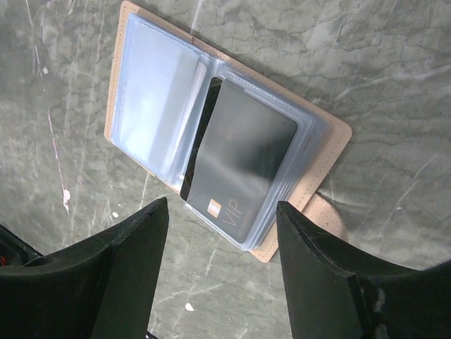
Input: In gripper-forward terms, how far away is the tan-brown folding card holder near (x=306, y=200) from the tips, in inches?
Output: Close to 0.4in.
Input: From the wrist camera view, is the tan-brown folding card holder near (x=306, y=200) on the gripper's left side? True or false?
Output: false
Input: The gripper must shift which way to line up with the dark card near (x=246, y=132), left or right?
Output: For the dark card near (x=246, y=132), it's right.
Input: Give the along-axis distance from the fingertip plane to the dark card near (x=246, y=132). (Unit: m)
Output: Approx. 0.035m.
